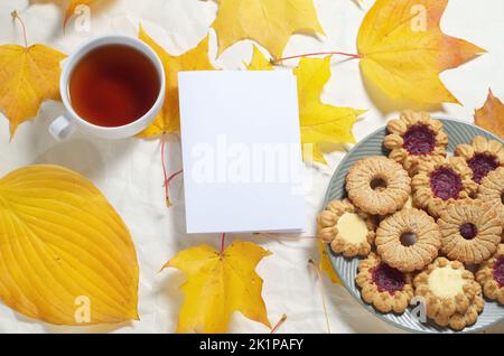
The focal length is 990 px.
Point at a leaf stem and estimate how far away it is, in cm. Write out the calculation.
Location: (318, 54)
Edges: (272, 59), (360, 55)
Size in the image = √((360 − 272)² + (59 − 55)²) = 88 px
Actual size ≈ 8.0 cm
Distance = focal length × actual size / size in the image = 990 × 8.0 / 88 = 90.0 cm
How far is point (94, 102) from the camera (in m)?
0.855
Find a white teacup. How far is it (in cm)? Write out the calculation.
Location: (82, 123)
Edges: (55, 138), (152, 50)
Size in the image = √((152 − 55)² + (138 − 50)²) = 131 px
Actual size ≈ 11.0 cm
Distance = focal length × actual size / size in the image = 990 × 11.0 / 131 = 83.1 cm
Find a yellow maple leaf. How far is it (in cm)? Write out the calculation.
Location: (314, 109)
Edges: (254, 47), (336, 142)
Size in the image = √((336 − 254)² + (142 − 47)²) = 125 px
Actual size ≈ 11.3 cm
Distance = focal length × actual size / size in the image = 990 × 11.3 / 125 = 89.5 cm
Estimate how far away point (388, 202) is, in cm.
85.4
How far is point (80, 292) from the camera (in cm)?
86.6
